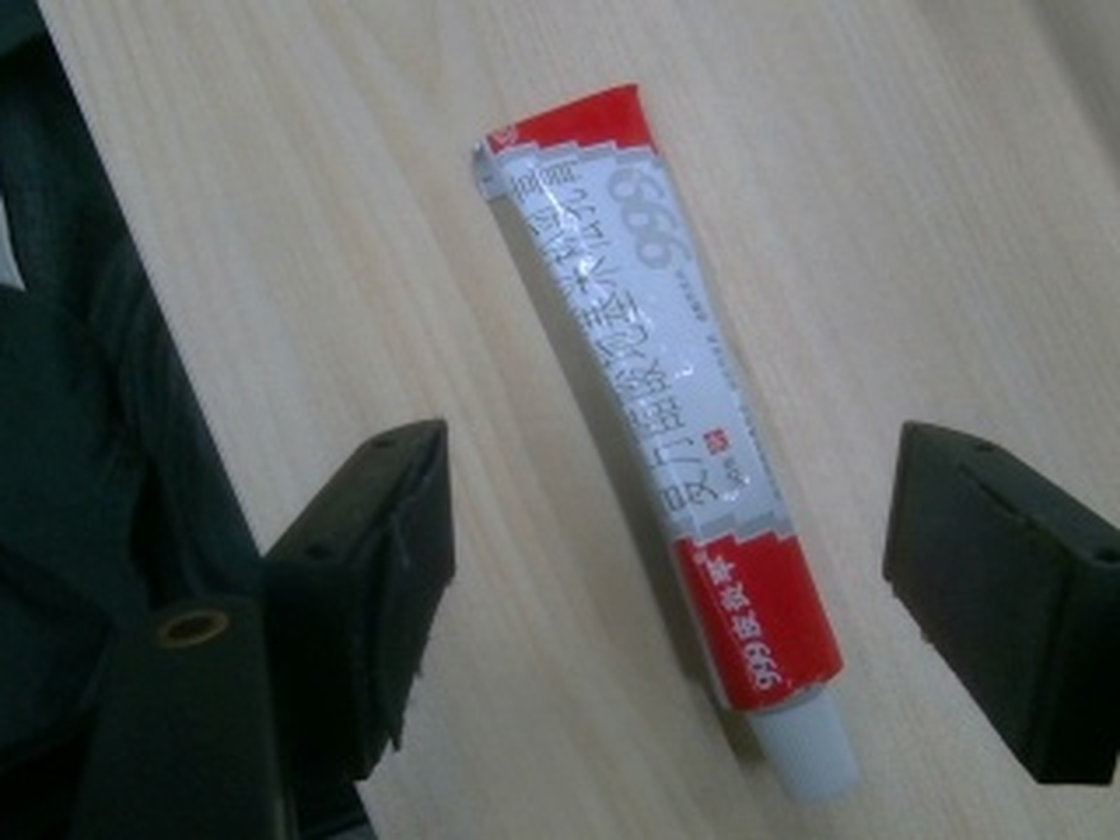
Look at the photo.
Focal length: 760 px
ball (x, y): not found
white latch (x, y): not visible
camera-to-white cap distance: 12 cm
